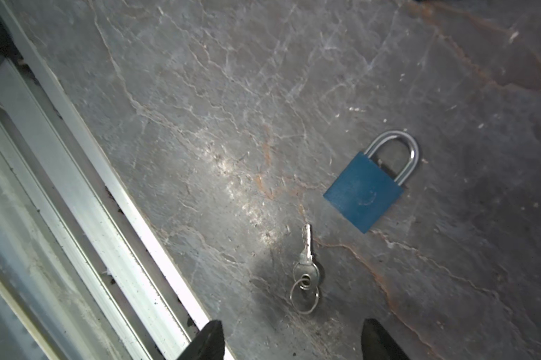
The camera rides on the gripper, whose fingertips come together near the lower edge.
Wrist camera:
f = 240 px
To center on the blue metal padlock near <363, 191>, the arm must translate right.
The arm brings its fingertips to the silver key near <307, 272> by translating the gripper 0.8 cm right, 0.5 cm up and 3.0 cm forward.
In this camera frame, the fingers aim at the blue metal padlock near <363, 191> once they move up.
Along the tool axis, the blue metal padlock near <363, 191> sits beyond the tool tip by 3.1 cm.
